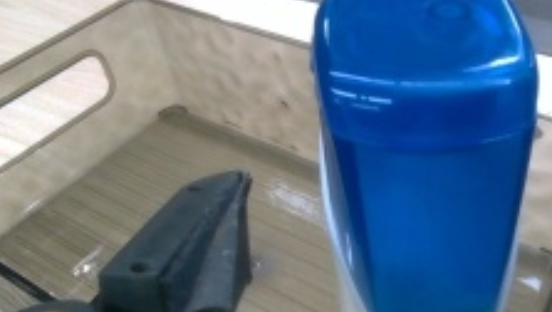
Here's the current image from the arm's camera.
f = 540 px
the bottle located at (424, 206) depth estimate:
73 millimeters
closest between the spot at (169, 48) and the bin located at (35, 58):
the bin located at (35, 58)
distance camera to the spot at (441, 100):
67 millimeters
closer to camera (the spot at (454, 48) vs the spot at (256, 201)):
the spot at (454, 48)
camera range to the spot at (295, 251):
266 millimeters
